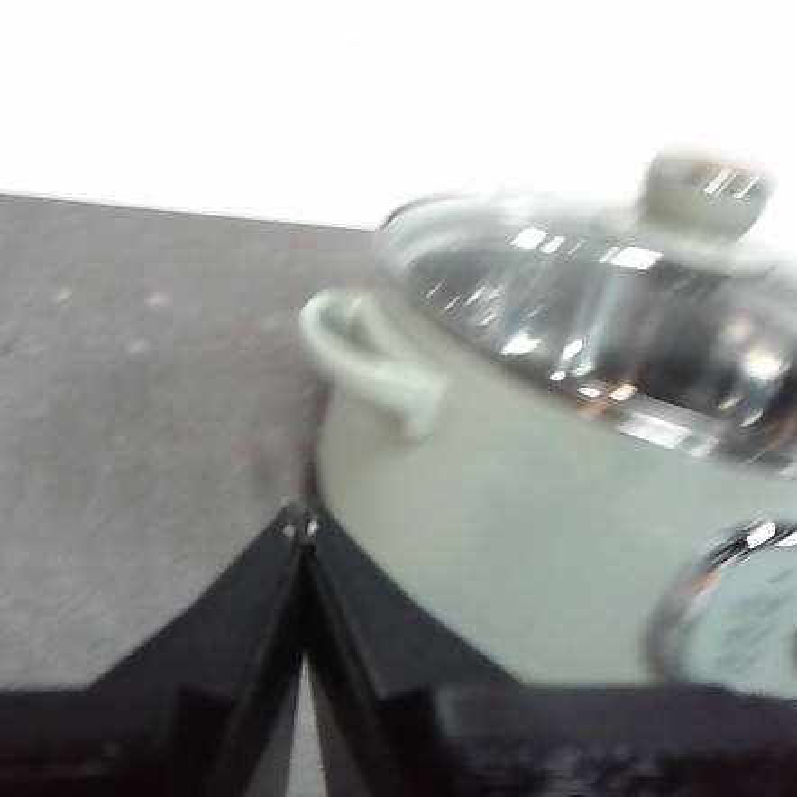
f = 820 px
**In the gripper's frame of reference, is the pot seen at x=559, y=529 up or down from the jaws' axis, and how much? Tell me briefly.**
It's 0.073 m down.

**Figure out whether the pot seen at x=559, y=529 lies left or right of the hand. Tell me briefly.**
My answer: right.

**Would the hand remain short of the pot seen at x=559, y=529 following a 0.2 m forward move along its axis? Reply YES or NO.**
NO.

